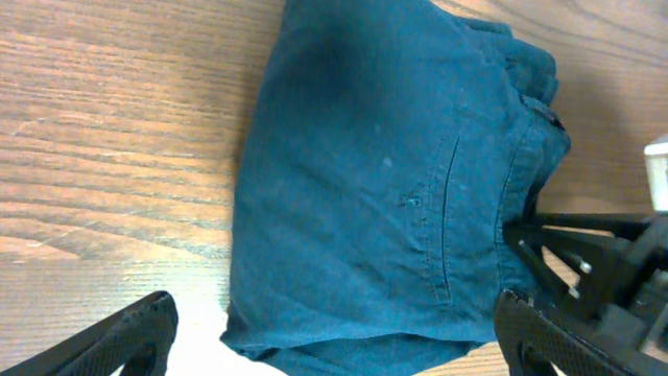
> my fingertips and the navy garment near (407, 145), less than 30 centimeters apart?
yes
